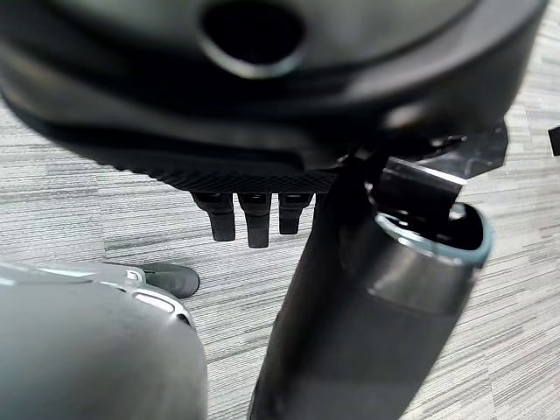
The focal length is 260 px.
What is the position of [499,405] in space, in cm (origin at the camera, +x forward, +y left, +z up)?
(88.0, -69.3, -62.2)

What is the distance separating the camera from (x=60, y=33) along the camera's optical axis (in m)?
0.043

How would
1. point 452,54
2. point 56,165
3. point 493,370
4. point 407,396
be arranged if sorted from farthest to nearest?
1. point 493,370
2. point 56,165
3. point 407,396
4. point 452,54

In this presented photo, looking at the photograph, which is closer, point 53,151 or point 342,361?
point 342,361

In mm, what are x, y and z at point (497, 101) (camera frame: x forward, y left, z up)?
(57, -44, 25)

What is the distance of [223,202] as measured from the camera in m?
0.116

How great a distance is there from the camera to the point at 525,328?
0.883 meters

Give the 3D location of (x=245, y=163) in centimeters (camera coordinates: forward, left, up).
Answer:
(6.4, 1.1, 1.4)

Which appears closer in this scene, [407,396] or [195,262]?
[407,396]

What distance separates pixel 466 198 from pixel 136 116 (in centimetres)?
89.2

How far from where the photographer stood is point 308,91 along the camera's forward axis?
5.1 cm

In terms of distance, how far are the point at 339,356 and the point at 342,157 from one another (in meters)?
0.048

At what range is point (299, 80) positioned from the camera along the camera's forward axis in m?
0.050

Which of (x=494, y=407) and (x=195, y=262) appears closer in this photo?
(x=195, y=262)

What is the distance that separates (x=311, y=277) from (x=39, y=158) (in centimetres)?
62.2

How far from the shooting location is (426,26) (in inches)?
1.72

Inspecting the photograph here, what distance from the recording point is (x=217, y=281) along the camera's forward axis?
22.10 inches

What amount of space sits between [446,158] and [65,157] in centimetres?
63.1

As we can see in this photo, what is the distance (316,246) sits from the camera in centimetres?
6.8

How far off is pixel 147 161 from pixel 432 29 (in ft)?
0.205

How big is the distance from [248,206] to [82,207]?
51.7 cm

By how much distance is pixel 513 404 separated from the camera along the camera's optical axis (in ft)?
2.973

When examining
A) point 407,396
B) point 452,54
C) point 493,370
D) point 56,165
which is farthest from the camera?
point 493,370
